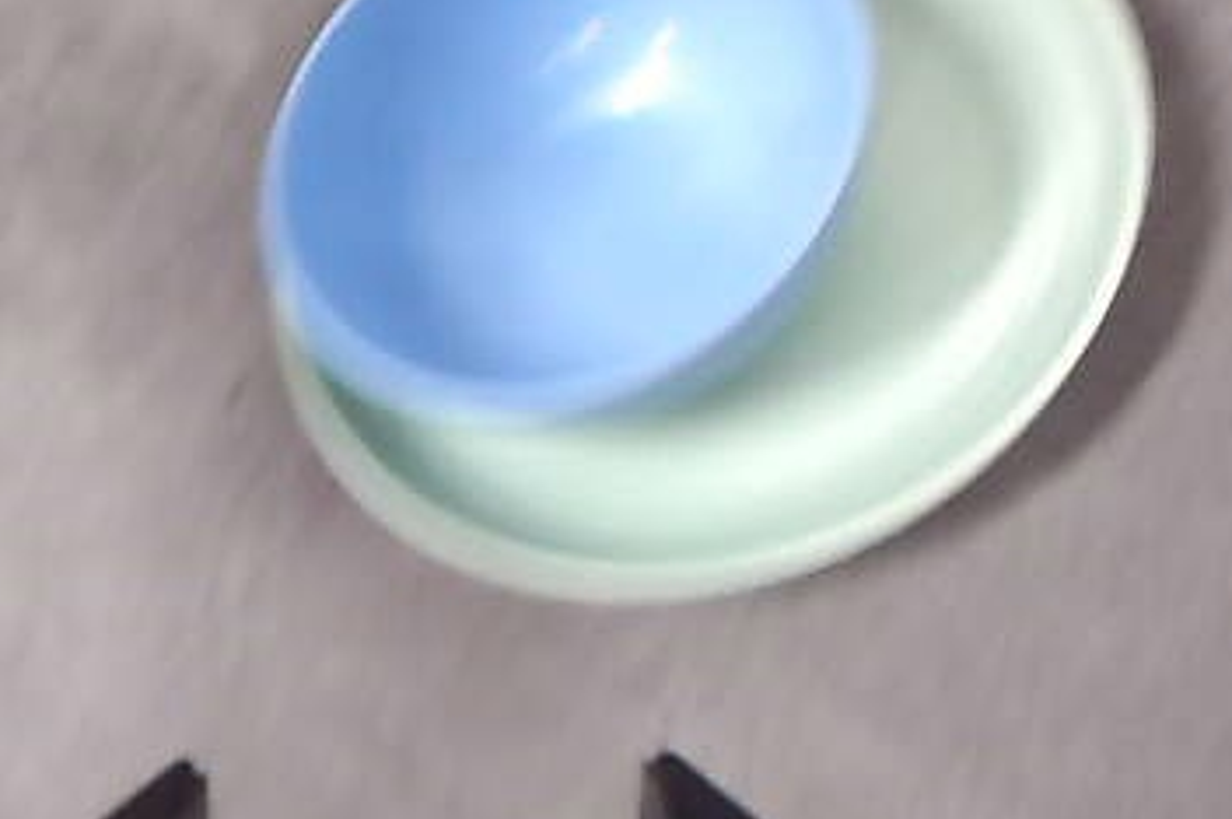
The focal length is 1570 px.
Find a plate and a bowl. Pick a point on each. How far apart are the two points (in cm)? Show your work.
Plate: pixel (967, 278), depth ≈ 34.8 cm
Bowl: pixel (572, 131), depth ≈ 39.7 cm
Difference across the image ≈ 9.2 cm
Depth difference = 39.7 − 34.8 = 4.9 cm
Distance = √(difference across the image² + depth difference²) = √(9.2² + 4.9²) = 10.4 cm
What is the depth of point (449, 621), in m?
0.369
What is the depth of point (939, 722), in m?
0.318
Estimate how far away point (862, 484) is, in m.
0.331
